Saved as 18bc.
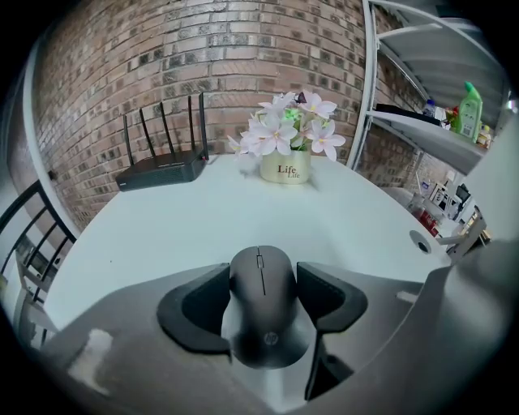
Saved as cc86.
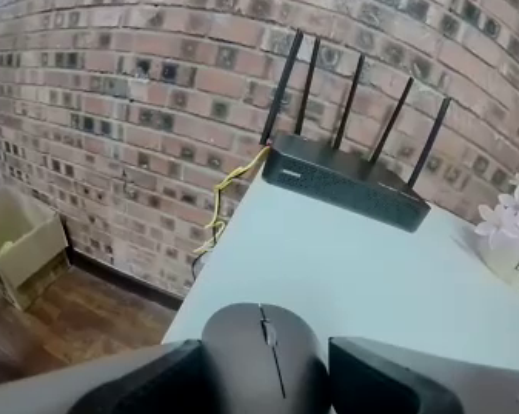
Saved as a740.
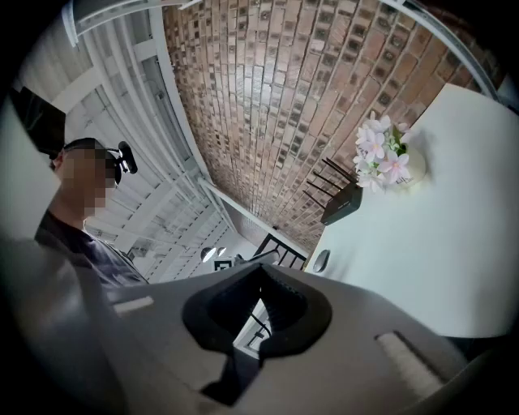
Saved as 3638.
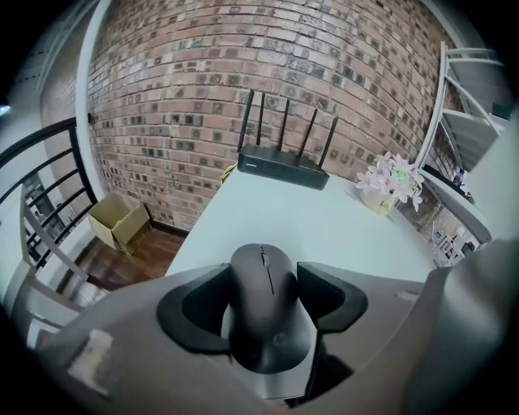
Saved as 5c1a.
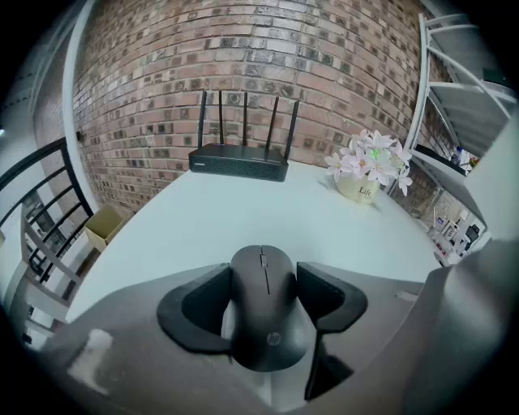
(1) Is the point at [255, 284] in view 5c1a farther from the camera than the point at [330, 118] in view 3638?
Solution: No.
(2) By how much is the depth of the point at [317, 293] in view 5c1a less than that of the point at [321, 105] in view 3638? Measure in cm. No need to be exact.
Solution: 32
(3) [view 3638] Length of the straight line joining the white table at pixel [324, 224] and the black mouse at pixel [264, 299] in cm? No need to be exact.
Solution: 17
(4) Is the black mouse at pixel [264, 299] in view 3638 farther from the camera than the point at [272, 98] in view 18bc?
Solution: No.
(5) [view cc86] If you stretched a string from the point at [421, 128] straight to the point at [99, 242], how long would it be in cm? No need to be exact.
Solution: 113
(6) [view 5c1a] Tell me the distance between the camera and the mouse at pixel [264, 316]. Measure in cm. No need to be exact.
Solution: 6
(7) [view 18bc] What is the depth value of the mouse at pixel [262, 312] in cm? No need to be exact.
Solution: 7
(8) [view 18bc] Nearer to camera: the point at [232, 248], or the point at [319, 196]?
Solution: point at [232, 248]
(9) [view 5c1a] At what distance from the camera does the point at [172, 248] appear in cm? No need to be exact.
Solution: 12
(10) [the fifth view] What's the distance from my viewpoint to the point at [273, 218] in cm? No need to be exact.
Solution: 19
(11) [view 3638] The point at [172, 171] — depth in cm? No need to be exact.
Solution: 60
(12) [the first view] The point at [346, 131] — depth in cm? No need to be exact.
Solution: 48
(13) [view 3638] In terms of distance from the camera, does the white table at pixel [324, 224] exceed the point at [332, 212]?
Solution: No.
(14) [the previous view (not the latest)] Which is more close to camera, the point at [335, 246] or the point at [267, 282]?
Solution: point at [267, 282]
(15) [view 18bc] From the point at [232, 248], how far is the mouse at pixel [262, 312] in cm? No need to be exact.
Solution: 9
